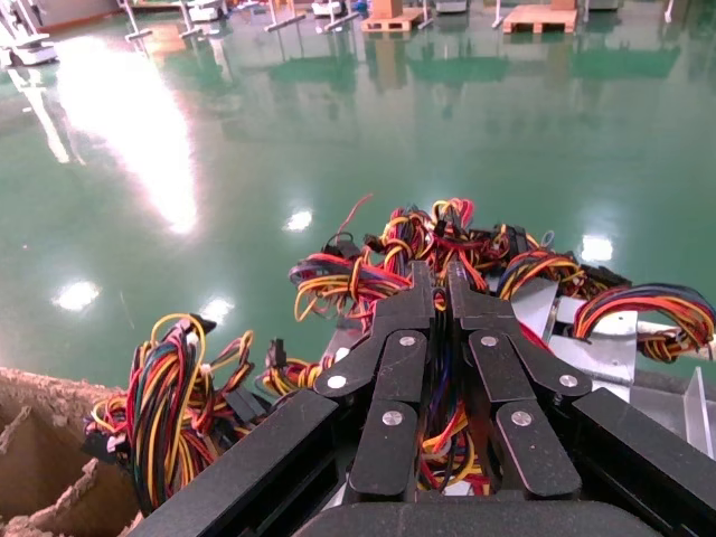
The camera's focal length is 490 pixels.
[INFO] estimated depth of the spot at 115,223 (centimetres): 250.7
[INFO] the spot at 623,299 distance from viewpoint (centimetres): 35.7
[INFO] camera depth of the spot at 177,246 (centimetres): 228.8
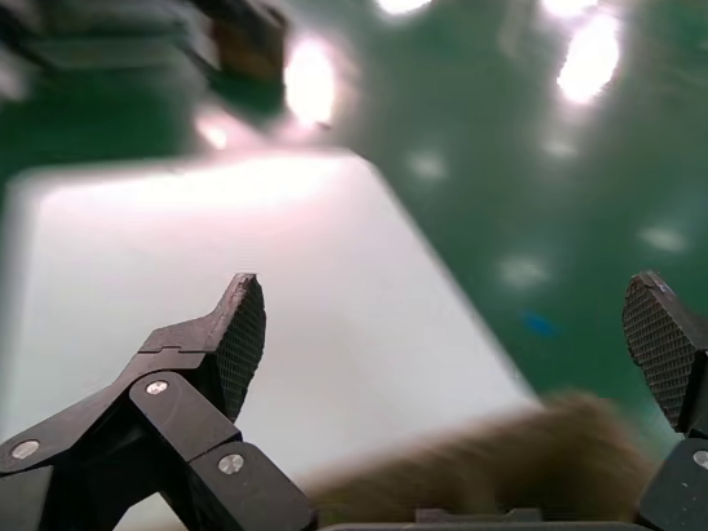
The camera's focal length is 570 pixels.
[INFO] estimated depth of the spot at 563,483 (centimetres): 34.9
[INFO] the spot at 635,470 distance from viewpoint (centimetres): 30.7
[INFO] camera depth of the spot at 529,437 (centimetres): 33.6
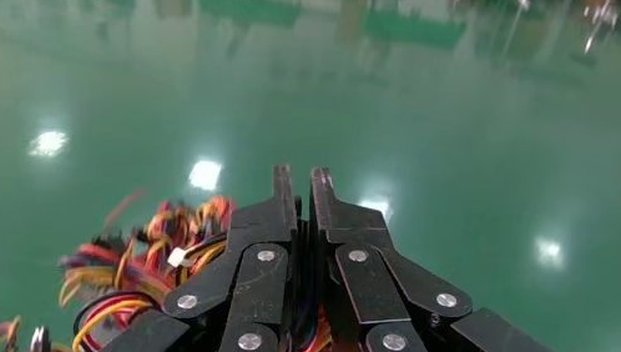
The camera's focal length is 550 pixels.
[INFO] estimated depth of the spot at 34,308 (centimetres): 156.1
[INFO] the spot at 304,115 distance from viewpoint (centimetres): 292.7
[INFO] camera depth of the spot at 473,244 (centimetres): 223.4
